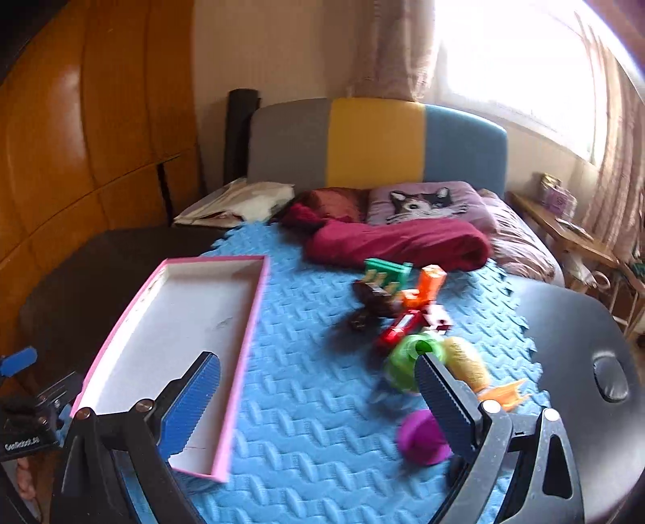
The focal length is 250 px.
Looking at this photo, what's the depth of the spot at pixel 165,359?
About 23.8 cm.
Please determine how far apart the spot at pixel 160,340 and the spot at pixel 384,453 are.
Around 28.0 cm, point to point.
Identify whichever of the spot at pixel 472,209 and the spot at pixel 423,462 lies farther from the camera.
The spot at pixel 472,209 is further.
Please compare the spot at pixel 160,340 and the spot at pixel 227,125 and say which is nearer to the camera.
Going with the spot at pixel 160,340.
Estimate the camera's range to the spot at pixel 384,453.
Close to 16.8 cm.
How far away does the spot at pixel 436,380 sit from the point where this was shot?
Approximately 8.5 cm.
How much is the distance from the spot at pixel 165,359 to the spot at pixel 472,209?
They're about 73.0 cm apart.
